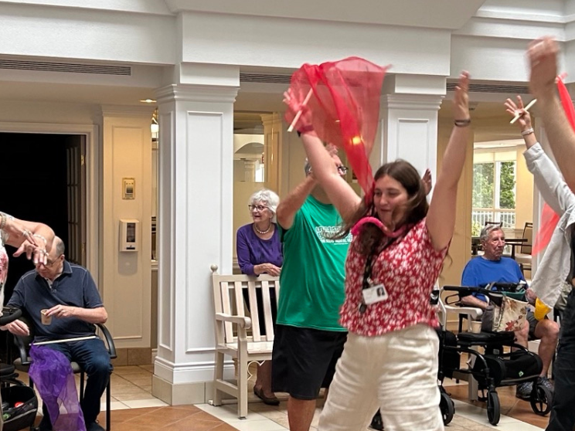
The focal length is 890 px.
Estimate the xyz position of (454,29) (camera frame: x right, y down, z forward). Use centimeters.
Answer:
(125, -141, 690)

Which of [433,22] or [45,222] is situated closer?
[433,22]

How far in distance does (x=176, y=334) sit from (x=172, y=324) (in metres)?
0.08

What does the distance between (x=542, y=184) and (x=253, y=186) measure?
6700 mm

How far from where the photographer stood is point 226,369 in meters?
6.37

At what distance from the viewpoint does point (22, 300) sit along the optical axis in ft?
18.4

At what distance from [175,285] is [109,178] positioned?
2066 millimetres

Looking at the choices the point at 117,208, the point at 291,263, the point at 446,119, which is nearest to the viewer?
the point at 291,263

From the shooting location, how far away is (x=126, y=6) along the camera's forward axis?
5.91 m

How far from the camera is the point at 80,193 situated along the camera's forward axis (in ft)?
27.1

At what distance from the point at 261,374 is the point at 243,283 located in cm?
66

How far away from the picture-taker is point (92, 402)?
5.48 m

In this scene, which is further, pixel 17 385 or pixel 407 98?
pixel 407 98

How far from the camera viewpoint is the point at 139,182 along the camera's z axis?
8073 mm

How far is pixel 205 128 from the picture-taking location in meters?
6.22

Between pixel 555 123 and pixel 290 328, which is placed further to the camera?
pixel 290 328

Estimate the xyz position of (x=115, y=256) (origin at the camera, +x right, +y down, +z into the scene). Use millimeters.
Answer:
(-1577, 373, 8031)

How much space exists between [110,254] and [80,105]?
4.56 ft

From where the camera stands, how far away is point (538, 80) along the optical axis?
204cm

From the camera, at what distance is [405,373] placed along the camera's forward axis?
313cm

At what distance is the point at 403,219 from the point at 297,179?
19.9 ft

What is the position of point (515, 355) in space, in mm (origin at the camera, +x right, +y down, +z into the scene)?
(1543, 960, 6318)

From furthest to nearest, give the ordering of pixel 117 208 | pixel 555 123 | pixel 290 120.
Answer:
1. pixel 117 208
2. pixel 290 120
3. pixel 555 123
